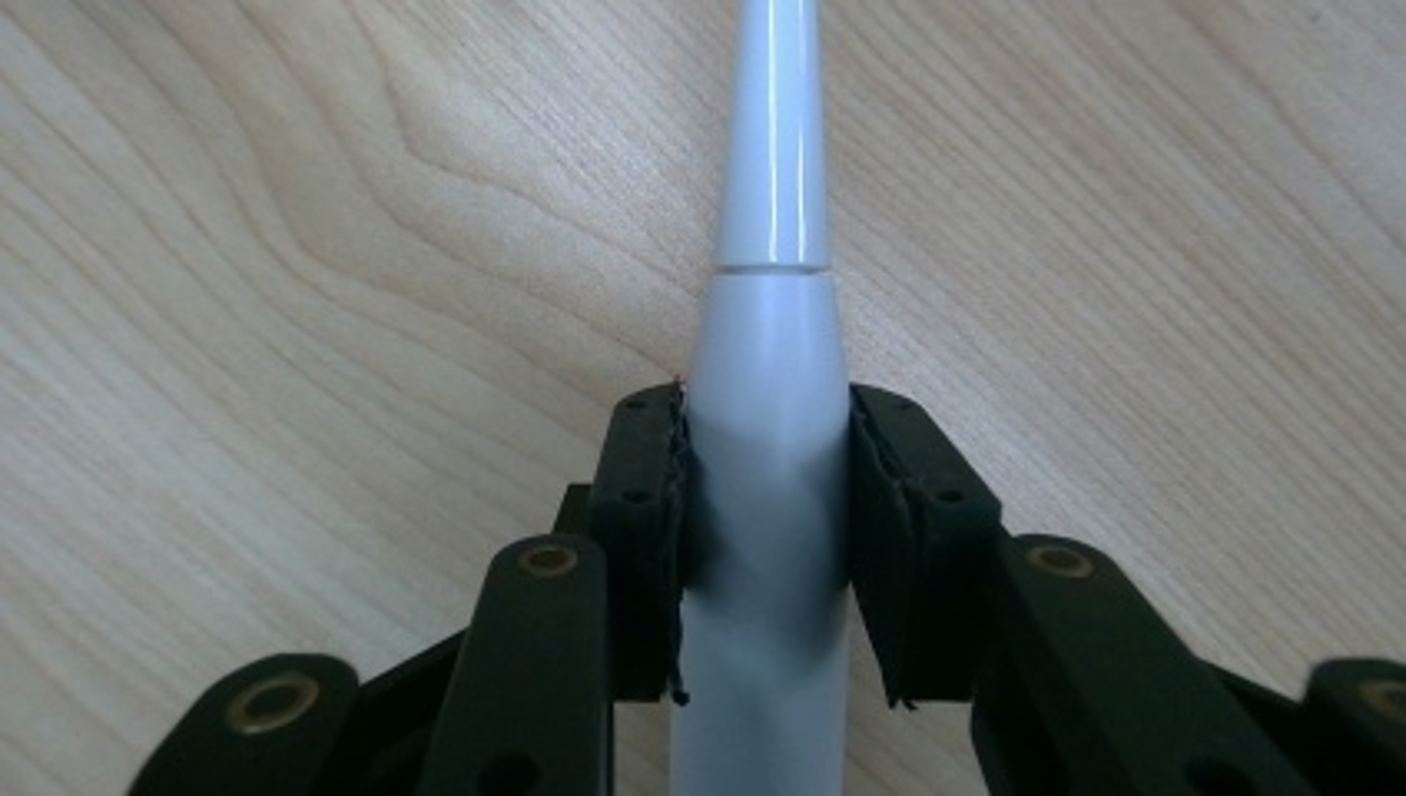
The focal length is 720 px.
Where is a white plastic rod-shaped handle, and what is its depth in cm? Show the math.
Location: (757, 728)
Edge pixels: (687, 395), (846, 402)
Size in pixels = √((846 − 687)² + (402 − 395)²) = 159 px
True size ≈ 2.0 cm
Depth = focal length × true size ÷ size in pixels = 720 × 2.0 ÷ 159 = 9.1 cm
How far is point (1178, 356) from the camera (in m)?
0.12
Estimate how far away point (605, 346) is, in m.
0.12
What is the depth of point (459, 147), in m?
0.12
